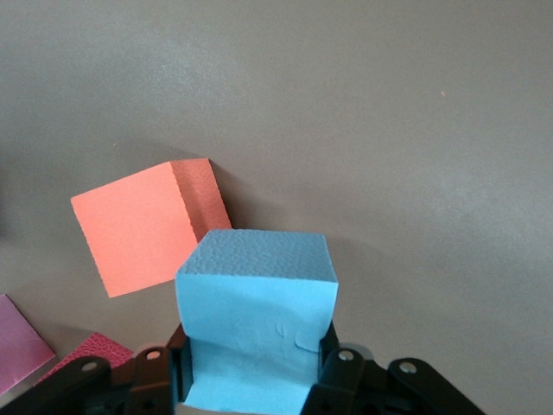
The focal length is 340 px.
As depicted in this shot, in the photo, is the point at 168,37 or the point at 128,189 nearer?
the point at 128,189

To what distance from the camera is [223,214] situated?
0.22 meters

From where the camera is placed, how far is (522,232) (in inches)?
8.58

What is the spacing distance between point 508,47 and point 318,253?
0.582 feet

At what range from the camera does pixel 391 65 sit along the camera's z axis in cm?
20.7

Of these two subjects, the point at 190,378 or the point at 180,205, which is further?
the point at 180,205

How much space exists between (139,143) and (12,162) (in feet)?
0.32

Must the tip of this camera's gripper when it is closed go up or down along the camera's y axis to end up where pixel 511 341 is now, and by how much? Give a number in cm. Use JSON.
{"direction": "down", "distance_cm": 2.9}

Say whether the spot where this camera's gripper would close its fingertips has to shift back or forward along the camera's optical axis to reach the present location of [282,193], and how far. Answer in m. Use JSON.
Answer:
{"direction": "forward", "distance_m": 0.063}

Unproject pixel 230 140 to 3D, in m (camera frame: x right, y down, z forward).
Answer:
(-0.033, -0.047, 0.224)

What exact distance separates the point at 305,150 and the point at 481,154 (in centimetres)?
11.2

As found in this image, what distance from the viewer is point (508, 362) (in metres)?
0.23

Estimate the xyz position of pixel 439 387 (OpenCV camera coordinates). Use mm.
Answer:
(47, 51, 97)

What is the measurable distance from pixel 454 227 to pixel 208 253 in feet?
0.55

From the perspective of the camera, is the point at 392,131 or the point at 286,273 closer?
the point at 286,273

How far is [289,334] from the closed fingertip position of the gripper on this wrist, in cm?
4.4

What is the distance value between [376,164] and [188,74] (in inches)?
5.36

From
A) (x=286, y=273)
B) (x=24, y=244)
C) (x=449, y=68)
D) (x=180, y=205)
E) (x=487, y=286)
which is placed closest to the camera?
(x=286, y=273)

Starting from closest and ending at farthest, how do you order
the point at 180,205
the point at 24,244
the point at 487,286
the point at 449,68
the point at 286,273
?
the point at 286,273
the point at 180,205
the point at 449,68
the point at 487,286
the point at 24,244

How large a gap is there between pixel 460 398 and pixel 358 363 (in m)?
0.03

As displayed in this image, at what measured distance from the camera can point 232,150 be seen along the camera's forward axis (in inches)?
8.84

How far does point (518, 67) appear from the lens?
201 millimetres

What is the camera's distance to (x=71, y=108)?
229mm

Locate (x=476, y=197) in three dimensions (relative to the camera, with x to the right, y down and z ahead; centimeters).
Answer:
(12.8, -0.9, 21.7)

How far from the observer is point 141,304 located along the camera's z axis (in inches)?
9.89

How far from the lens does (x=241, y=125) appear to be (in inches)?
8.71

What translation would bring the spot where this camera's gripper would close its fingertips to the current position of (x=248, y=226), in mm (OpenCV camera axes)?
(-11, -52, 69)
